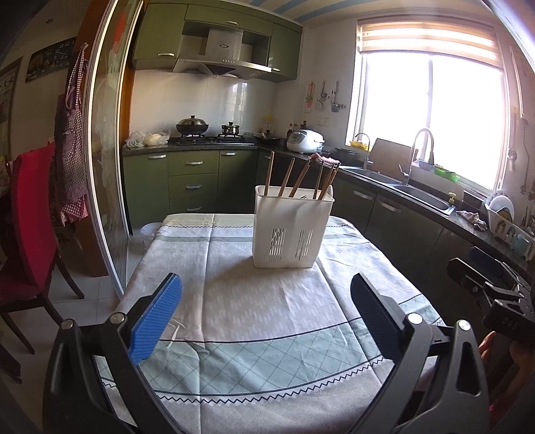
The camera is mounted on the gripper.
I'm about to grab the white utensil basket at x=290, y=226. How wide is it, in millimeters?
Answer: I'd put it at 138 millimeters.
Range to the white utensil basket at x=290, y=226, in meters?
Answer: Close to 0.379 meters.
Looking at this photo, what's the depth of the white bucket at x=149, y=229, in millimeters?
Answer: Depth: 1486 millimeters.
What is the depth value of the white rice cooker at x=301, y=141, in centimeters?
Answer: Somewhere near 164.5 centimeters.
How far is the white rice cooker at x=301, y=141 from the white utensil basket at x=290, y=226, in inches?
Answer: Roughly 57.4 inches in a straight line.
